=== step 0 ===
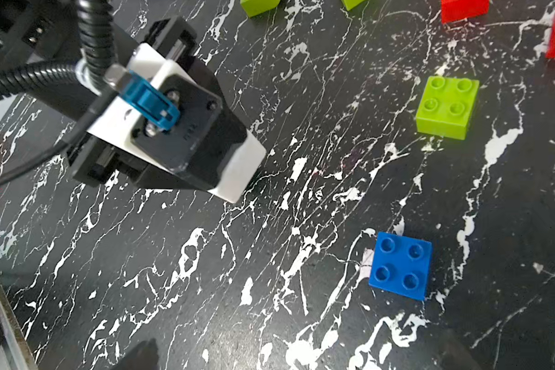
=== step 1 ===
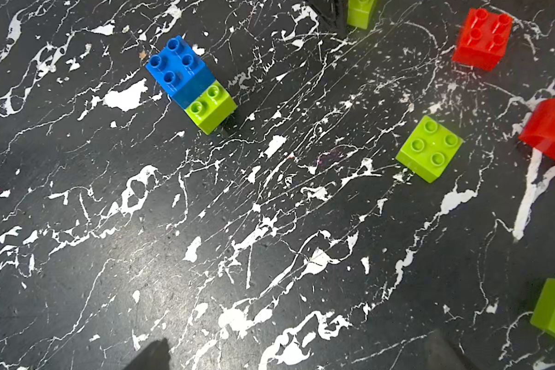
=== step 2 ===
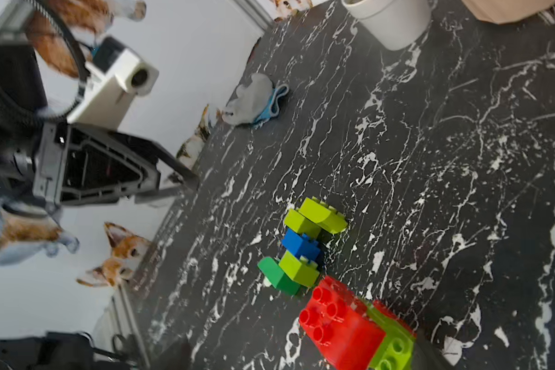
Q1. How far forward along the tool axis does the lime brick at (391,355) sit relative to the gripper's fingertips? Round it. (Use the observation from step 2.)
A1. 8 cm

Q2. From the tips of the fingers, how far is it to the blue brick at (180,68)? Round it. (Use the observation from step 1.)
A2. 19 cm

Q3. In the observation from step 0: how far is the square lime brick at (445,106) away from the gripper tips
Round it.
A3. 17 cm

